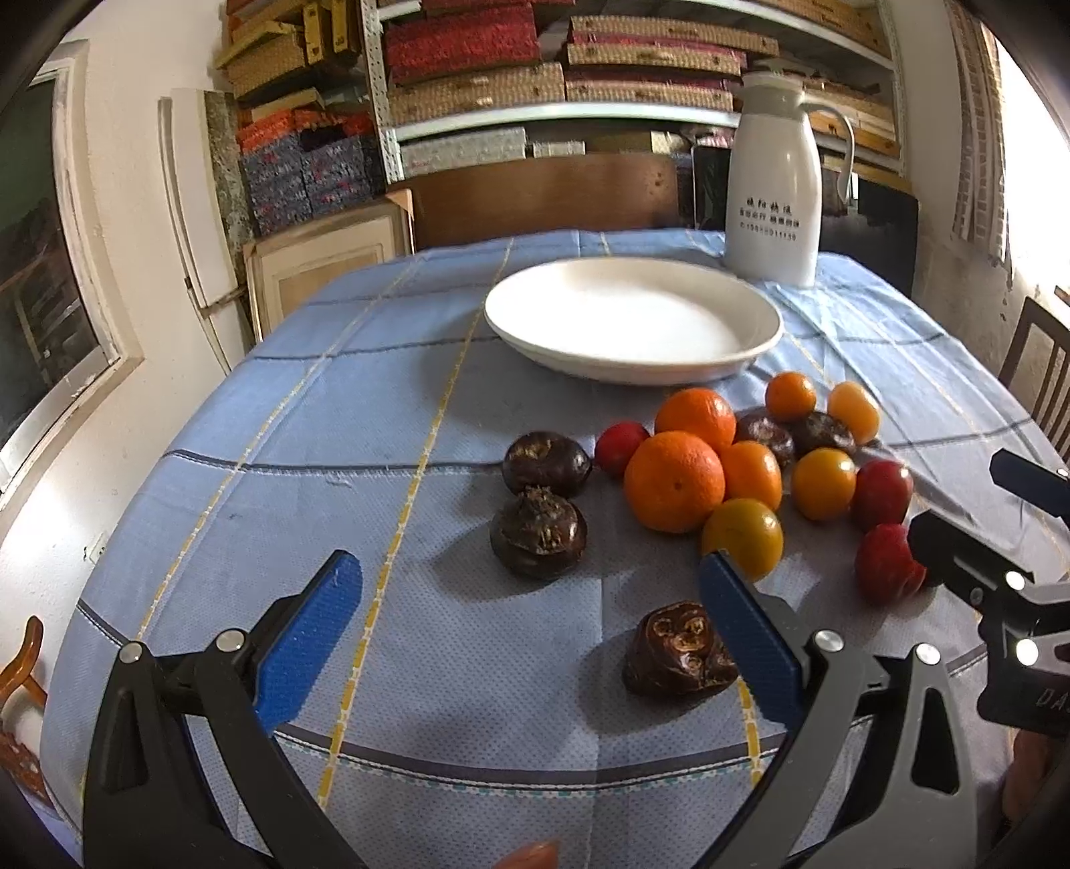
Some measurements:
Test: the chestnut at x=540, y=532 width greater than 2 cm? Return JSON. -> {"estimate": true}
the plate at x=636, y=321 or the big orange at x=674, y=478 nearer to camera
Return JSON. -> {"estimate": "big orange"}
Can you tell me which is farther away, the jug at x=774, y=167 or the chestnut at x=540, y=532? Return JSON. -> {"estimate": "jug"}
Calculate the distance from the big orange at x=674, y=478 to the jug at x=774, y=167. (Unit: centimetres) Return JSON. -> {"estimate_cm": 47.1}
